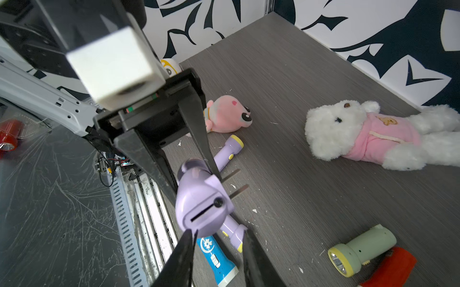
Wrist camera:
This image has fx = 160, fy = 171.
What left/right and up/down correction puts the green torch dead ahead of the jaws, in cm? 23.3 cm right, then 21.0 cm down
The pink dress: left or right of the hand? Right
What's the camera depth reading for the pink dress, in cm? 32.3 cm
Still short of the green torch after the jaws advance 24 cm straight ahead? No
